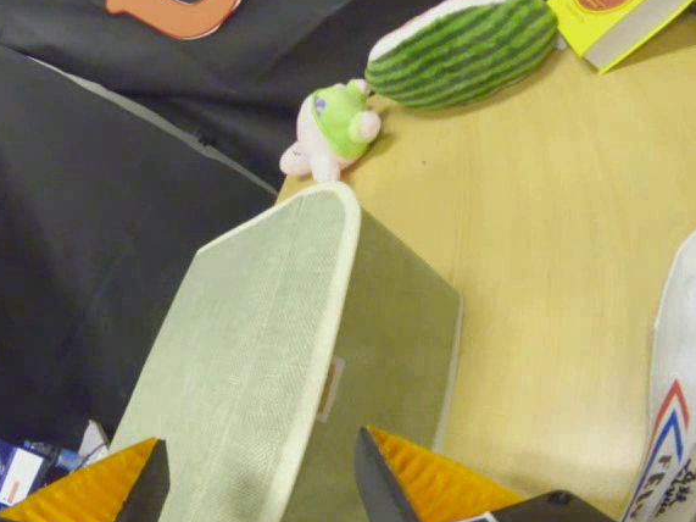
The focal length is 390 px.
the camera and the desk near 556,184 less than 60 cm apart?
yes
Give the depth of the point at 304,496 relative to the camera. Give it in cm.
The camera is 15.3 cm from the point at 304,496.
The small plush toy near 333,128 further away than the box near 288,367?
yes
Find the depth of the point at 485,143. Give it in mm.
It's roughly 441 mm from the lens.
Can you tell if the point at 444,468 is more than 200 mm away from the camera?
no
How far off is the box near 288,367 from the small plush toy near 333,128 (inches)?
It's about 18.5 in.
